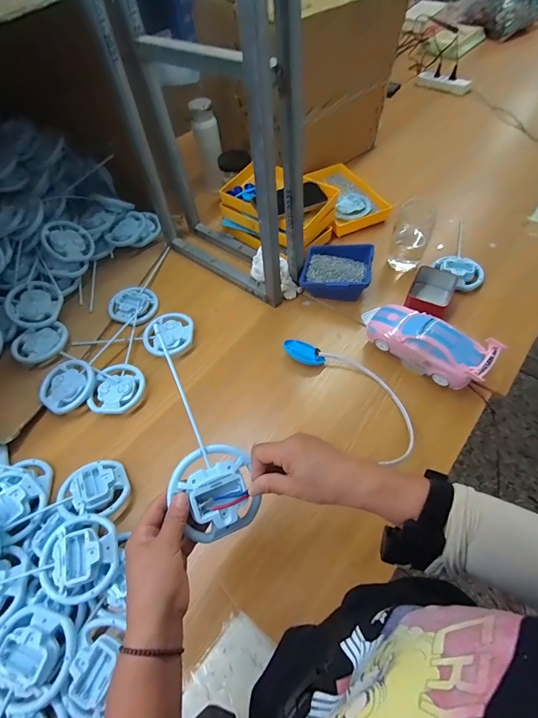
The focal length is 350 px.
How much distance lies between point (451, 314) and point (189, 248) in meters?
0.583

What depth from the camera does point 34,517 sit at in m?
0.531

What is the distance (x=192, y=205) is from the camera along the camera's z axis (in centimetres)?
82.4

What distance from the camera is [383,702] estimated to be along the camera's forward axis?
0.176 metres

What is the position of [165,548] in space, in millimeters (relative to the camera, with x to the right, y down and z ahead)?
(-100, 183, 340)

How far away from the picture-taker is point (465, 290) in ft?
2.251

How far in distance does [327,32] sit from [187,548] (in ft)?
3.161

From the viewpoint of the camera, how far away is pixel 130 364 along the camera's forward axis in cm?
67.9

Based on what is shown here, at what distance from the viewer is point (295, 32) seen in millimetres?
415

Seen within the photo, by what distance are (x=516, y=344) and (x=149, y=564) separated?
62.3cm

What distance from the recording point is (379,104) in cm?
87.7

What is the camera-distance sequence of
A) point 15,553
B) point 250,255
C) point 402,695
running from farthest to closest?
point 250,255 → point 15,553 → point 402,695

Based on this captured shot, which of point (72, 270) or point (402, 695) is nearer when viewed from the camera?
point (402, 695)

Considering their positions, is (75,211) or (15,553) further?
(75,211)

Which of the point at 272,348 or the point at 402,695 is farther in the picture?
the point at 272,348

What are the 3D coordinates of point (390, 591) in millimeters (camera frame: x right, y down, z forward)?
(132, 253, 384)

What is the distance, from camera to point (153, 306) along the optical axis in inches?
29.97

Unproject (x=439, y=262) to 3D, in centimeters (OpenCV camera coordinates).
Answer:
(35.1, -19.8, 72.4)

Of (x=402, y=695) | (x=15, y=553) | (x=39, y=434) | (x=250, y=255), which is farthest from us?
(x=250, y=255)

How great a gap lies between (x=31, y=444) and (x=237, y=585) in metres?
0.426

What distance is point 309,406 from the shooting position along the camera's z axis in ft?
1.940

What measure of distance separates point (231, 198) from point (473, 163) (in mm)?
768

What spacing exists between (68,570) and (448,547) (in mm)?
463
